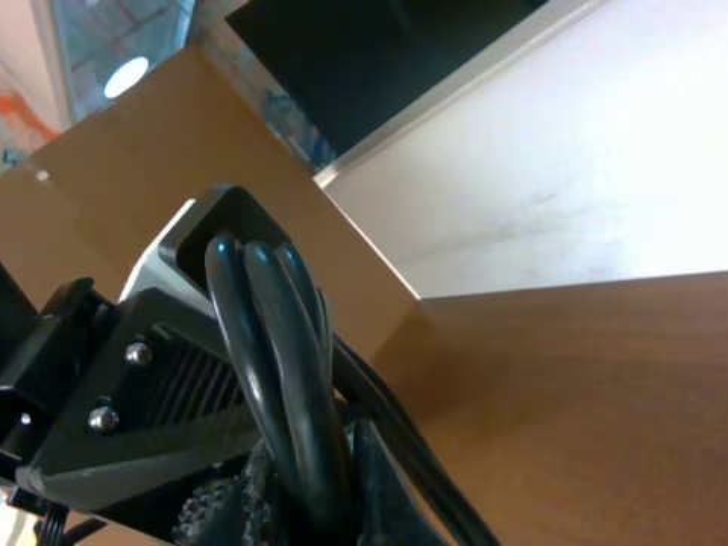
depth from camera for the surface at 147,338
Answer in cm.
Roughly 14.9 centimeters
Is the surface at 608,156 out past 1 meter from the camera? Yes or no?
No
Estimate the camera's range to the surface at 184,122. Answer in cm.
Roughly 98.9 centimeters
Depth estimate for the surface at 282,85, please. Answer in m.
Roughly 1.109 meters
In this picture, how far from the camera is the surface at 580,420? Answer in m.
Roughly 0.608 meters
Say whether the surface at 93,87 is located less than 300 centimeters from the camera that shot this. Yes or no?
Yes
